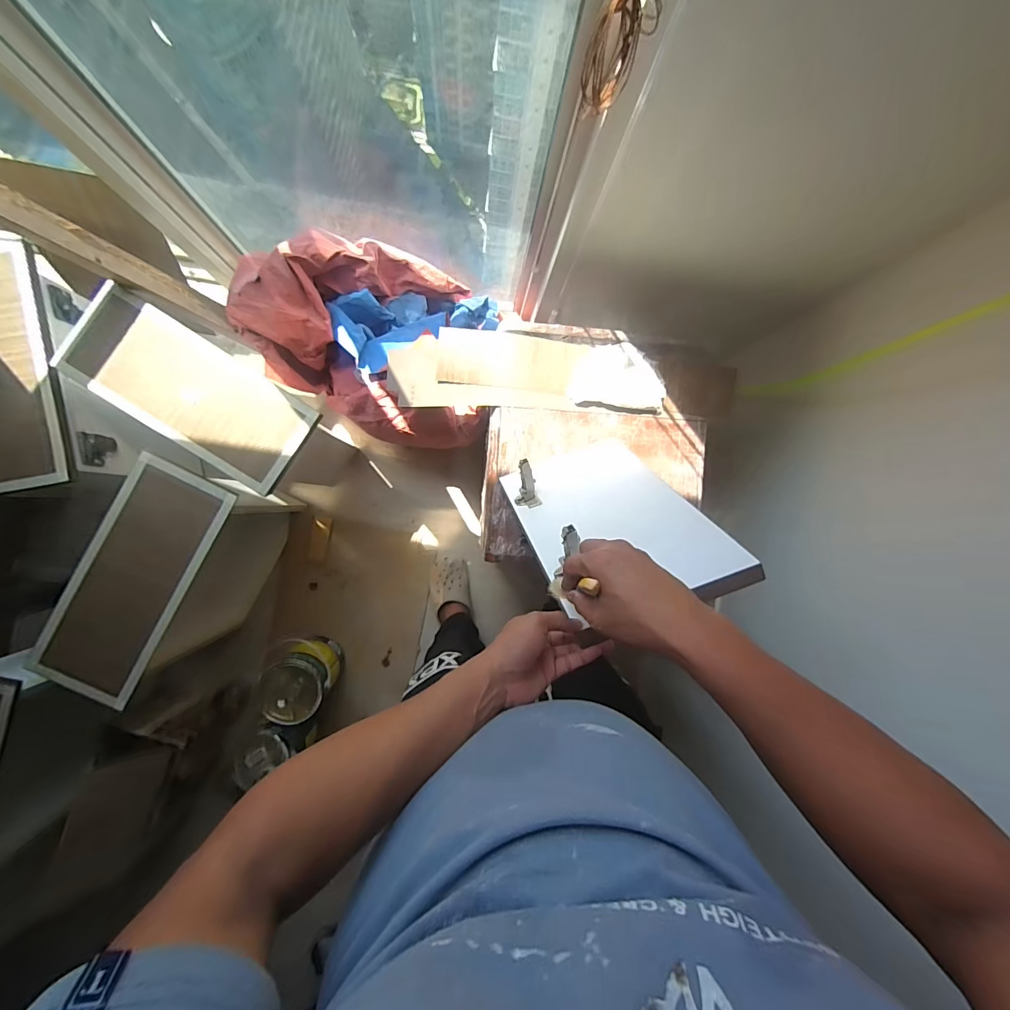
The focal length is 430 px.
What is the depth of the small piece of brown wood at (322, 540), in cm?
129.1
